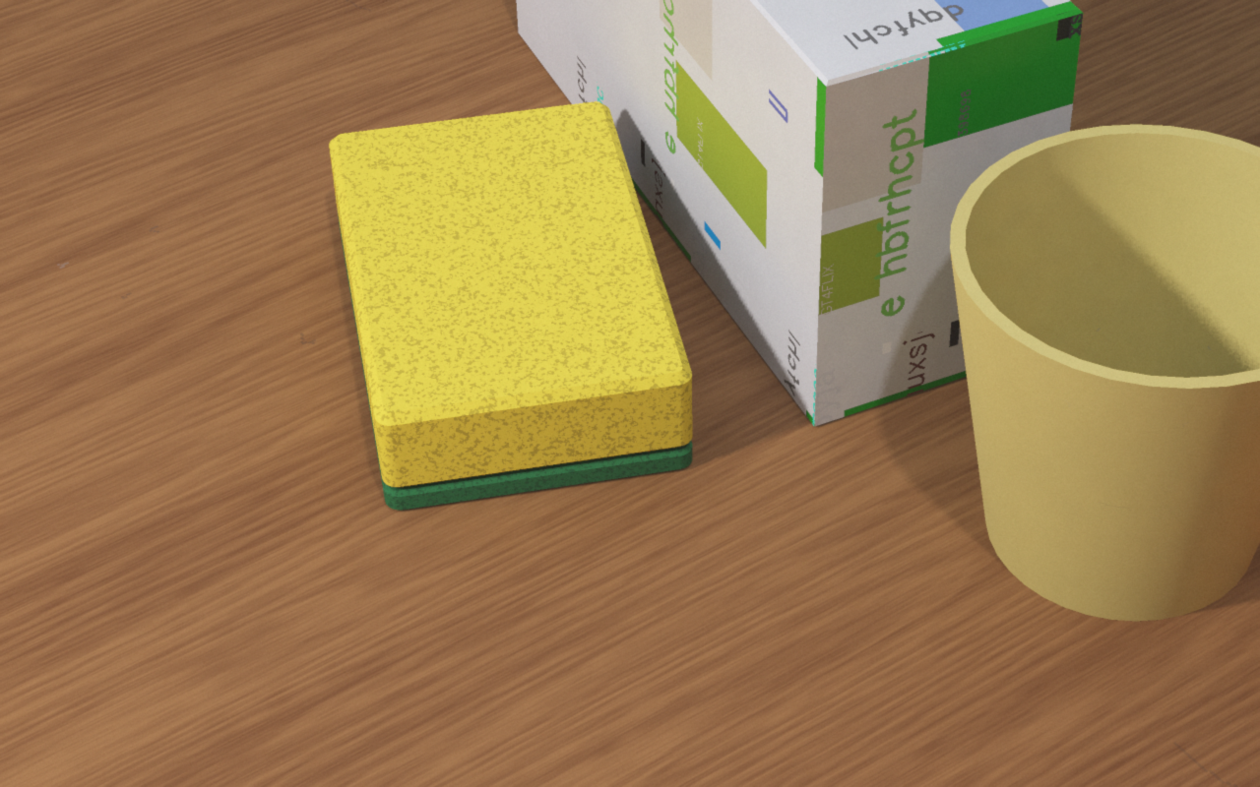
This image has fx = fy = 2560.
Distance, the sponge near (508,307) to the cup near (1128,295)? A rough figure will do.
about 5 in
Between point (529,451) and point (506,782), how far is it? A rough figure will do.
about 3 in
How far apart, point to point, are point (731,291) and point (543,312)? A rough figure will do.
about 2 in
Depth of point (466,151) from the viewer? A rough figure will do.
about 24 in
Tell me the distance between the camera and the sponge near (508,307). A rough figure will do.
about 22 in
